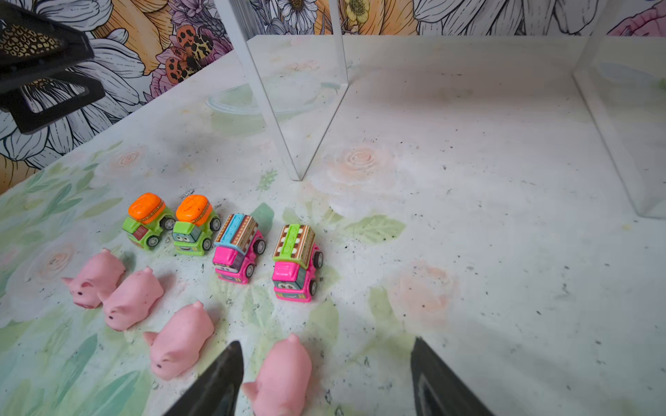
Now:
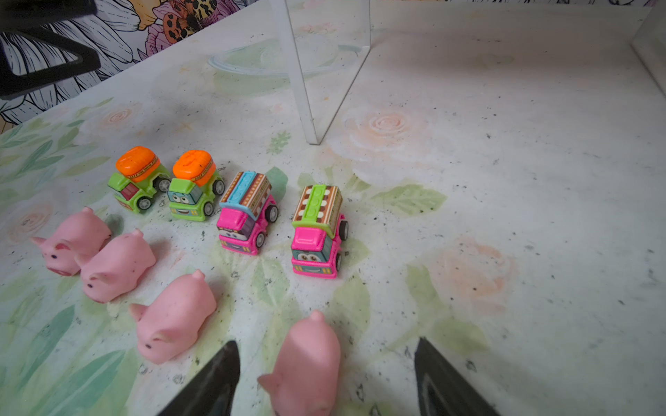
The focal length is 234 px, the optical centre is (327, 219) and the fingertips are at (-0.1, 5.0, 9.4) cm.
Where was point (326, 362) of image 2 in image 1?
[297, 374]
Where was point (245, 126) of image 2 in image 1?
[239, 164]
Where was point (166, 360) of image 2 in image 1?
[174, 377]
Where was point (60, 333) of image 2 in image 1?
[87, 358]
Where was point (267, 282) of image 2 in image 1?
[256, 307]
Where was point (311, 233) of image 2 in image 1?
[287, 267]
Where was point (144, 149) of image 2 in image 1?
[152, 195]
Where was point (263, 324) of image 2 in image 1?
[252, 343]
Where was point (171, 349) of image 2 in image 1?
[177, 368]
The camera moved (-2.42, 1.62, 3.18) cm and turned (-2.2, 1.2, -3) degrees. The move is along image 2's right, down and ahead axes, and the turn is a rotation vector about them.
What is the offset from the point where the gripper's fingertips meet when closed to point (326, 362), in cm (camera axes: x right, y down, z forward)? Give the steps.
Same point in image 1: (297, 374)
Lens distortion: small
Corrected for the turn = (297, 374) rotated by (2.2, -1.2, 3) degrees = (285, 360)
Disparity in x = 285 − 326 = -41 px
Pixels from centre = 285 − 327 = -42 px
Depth = (focal length × move right − pixels from centre × move ahead) ÷ disparity = (234 × (-2.42) − (-42) × 3.18) ÷ (-41) = (-566.28 − (-133.56)) ÷ (-41) = -432.72 ÷ (-41) = 10.6 cm
Right of the camera ≈ 0.0 cm
Down from the camera ≈ 6.1 cm
Offset = (right, down, depth) − fingertips = (0.0, 6.1, 10.6) − (-0.1, 5.0, 9.4) = (0.1, 1.1, 1.2) cm
Between the fingers? maybe
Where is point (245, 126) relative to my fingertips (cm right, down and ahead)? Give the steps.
Same point in image 1: (239, 164)
Lens distortion: small
Corrected for the turn = (239, 164) rotated by (2.2, -1.2, 3) degrees = (236, 149)
Disparity in y = 149 − 126 = 23 px
Pixels from centre = 149 − 219 = -70 px
Depth = (focal length × move down − pixels from centre × move ahead) ÷ disparity = (234 × 1.62 − (-70) × 3.18) ÷ 23 = (379.08 − (-222.6)) ÷ 23 = 601.68 ÷ 23 = 26.2 cm
Right of the camera ≈ -9.1 cm
Down from the camera ≈ -9.8 cm
Offset = (right, down, depth) − fingertips = (-9.1, -9.8, 26.2) − (-0.1, 5.0, 9.4) = (-9.0, -14.8, 16.8) cm
Between the fingers? no
